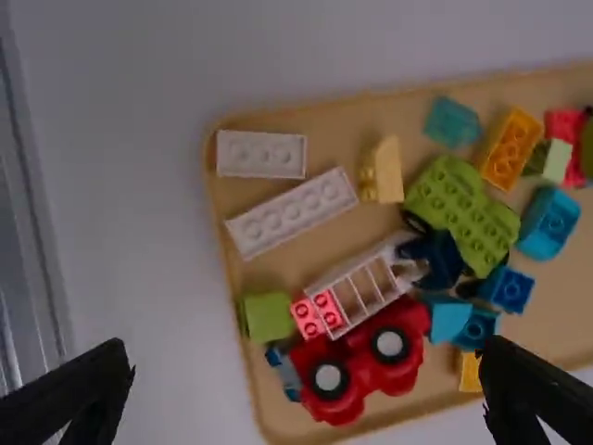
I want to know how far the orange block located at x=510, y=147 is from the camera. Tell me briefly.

The orange block located at x=510, y=147 sits about 29.5 cm away.

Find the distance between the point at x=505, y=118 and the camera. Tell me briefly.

Its depth is about 29.8 cm.

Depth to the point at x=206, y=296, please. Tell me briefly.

27.9 cm from the camera.

